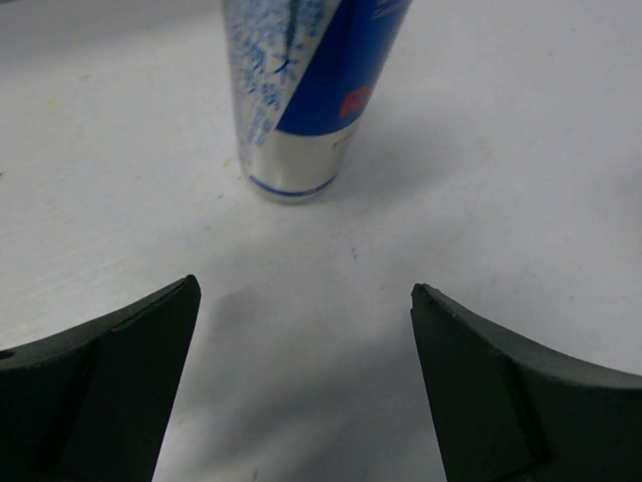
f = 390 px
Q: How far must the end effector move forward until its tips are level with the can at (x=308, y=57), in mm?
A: 22 mm.
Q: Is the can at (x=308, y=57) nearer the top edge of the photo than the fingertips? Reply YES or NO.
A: YES.
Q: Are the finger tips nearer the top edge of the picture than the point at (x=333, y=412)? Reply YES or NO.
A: YES.
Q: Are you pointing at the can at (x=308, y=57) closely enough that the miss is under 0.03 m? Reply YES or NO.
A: NO.
